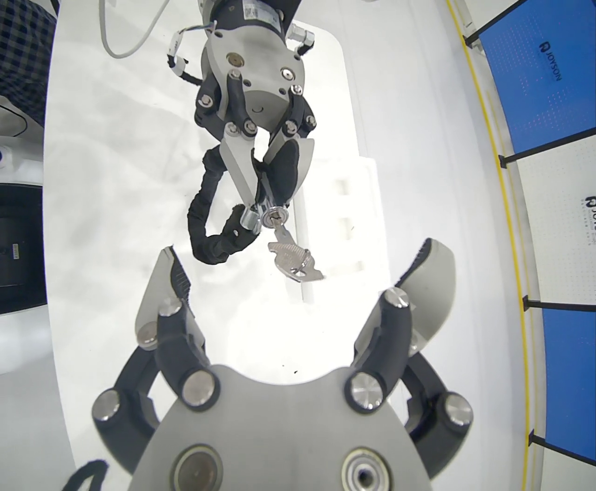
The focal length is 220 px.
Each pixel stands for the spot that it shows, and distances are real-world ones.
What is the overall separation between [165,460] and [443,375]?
1986 millimetres

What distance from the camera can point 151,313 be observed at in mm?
88

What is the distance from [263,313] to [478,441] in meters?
2.452

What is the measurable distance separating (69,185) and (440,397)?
468 millimetres

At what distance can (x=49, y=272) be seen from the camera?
294 mm

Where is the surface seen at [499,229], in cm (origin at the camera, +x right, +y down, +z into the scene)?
(199.9, -4.9, 198.4)

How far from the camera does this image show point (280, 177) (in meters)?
0.155

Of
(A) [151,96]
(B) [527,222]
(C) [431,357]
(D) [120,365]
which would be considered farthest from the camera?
(B) [527,222]

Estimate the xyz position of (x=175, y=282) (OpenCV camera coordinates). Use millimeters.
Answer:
(-52, 22, 100)

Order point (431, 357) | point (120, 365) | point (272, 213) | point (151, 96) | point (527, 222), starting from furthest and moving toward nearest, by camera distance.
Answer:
point (527, 222)
point (431, 357)
point (151, 96)
point (120, 365)
point (272, 213)

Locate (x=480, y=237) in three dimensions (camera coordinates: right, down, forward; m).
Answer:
(1.646, 0.019, 1.823)

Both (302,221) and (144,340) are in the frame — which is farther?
(302,221)

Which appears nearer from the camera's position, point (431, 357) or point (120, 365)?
point (120, 365)

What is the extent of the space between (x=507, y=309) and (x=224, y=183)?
8.952ft

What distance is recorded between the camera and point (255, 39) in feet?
0.512

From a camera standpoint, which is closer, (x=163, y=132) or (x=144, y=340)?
(x=144, y=340)

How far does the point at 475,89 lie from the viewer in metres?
2.114

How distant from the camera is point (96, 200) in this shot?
32.6cm

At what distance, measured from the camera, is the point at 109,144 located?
340 mm

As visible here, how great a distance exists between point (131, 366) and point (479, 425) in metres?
2.622

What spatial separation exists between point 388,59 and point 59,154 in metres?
2.028

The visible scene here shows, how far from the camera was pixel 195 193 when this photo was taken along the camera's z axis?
15.27 inches

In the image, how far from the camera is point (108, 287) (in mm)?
324
